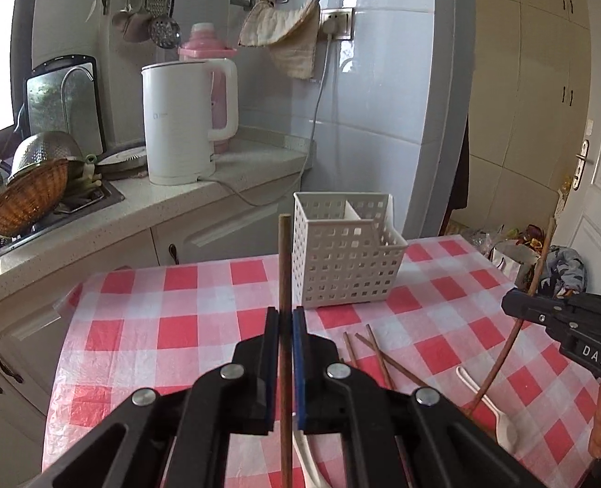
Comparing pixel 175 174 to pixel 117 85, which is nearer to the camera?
pixel 175 174

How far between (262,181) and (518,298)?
57.1cm

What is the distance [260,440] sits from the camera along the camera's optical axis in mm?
236

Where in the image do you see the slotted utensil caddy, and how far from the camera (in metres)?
[348, 256], 0.360 metres

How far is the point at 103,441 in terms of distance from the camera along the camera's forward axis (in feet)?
0.141

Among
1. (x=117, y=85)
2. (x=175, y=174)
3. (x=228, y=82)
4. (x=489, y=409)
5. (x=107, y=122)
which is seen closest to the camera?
(x=489, y=409)

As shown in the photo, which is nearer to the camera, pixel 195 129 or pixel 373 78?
pixel 195 129

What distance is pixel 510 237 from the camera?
1764 millimetres

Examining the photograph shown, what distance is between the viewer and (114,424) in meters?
0.048

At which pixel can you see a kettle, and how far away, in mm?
[181,122], 470 mm

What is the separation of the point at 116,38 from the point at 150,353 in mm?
831

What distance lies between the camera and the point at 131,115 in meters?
0.692

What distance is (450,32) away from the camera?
495 millimetres

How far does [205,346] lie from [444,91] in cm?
73.9

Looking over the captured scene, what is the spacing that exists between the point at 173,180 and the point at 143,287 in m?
0.226

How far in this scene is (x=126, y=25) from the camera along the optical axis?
1.544ft

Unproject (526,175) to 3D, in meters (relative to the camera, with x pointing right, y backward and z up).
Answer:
(1.755, -1.663, 0.526)

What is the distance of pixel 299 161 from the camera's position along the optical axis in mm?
718

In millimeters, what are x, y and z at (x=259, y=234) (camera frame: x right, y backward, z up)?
(-107, -747, 24)
